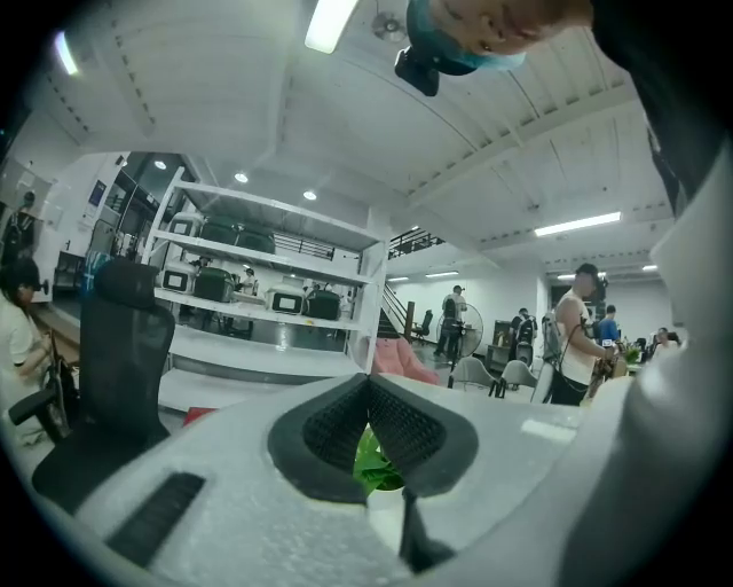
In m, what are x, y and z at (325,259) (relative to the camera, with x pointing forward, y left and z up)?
(7.599, 1.879, 1.371)

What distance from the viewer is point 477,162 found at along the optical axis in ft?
4.51

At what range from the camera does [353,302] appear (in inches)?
81.80

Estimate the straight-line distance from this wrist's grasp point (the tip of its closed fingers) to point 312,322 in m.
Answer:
1.27

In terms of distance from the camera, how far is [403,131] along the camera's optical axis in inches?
53.73

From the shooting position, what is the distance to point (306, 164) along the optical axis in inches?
72.19

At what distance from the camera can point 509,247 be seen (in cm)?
293.2

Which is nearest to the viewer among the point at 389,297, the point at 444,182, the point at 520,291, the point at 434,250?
the point at 444,182

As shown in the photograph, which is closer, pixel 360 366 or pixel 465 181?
pixel 360 366

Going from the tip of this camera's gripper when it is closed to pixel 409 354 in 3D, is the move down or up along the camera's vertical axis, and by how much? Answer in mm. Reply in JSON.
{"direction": "down", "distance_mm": 755}

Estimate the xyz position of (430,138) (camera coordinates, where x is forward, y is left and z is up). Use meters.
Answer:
(1.383, -0.646, 1.571)

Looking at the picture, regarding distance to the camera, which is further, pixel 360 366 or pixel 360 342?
pixel 360 342

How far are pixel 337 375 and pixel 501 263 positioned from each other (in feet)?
15.94

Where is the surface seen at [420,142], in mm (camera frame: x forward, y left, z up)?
(1469, -570, 1574)

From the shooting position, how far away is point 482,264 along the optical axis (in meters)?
4.50

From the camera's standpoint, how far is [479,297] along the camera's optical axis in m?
4.45

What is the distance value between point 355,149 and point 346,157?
184 millimetres

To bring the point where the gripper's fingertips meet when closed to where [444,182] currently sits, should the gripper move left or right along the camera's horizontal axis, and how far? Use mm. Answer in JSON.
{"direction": "right", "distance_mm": 931}

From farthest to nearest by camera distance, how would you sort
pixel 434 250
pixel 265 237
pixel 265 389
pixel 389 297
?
pixel 389 297, pixel 434 250, pixel 265 389, pixel 265 237

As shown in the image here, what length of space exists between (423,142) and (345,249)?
4.989 ft

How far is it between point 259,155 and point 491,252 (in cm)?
469.8

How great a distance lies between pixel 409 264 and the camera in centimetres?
570.8

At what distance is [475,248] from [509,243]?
71.1cm

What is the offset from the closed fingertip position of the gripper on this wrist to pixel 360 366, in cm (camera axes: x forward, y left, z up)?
(152.0, 8.0, -70.6)

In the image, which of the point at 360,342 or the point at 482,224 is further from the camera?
the point at 482,224

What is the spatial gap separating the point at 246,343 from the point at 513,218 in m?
4.13

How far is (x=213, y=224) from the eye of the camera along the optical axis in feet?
3.41
